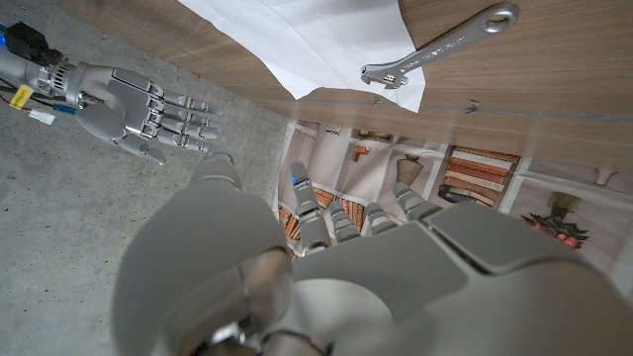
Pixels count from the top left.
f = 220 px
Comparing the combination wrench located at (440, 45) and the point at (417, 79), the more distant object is the point at (417, 79).
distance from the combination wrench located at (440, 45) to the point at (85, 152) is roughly 0.87 m
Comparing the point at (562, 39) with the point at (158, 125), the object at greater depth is the point at (158, 125).
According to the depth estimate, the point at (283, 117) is 1.06 m from the camera.
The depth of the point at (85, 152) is 0.62 m.
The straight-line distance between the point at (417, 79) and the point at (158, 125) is 0.41 m.
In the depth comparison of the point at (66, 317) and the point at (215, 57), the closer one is the point at (215, 57).
